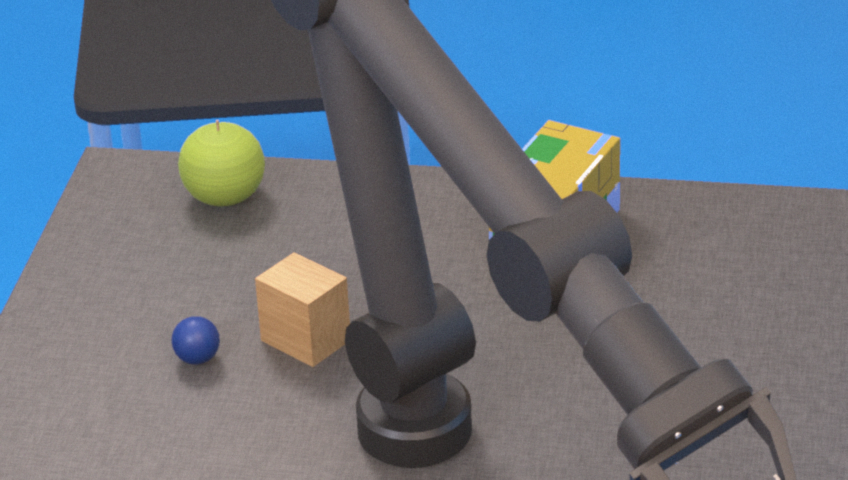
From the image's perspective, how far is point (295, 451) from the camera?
1887 mm

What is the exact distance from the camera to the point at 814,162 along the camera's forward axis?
12.147 ft

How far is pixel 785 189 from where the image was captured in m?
2.165

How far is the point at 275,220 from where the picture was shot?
215.5 centimetres

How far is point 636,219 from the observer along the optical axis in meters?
2.135

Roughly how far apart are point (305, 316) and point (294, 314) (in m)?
0.013

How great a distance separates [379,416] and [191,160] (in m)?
0.386

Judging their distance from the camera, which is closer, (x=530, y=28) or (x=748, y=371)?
(x=748, y=371)

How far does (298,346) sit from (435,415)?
167 mm

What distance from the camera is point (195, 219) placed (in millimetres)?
2161

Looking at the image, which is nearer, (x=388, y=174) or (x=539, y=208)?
(x=539, y=208)

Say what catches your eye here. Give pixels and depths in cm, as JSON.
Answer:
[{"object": "ball", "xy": [195, 340], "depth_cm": 195.9}]

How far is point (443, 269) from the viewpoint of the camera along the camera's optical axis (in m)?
2.083

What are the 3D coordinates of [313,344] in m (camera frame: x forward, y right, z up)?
(1.965, -0.090, -0.085)

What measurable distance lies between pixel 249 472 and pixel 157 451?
3.14 inches

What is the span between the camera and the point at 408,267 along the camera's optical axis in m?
1.796

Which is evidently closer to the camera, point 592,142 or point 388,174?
point 388,174

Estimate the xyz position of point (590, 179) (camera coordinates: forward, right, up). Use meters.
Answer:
(2.065, 0.143, 0.052)
